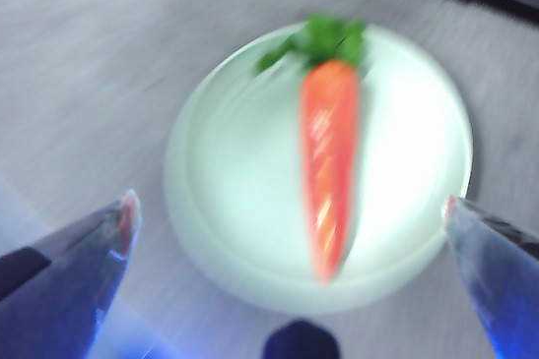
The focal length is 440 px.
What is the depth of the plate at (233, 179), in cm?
31.4
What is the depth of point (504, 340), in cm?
8.3
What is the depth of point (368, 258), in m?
0.285
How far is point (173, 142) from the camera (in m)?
0.347
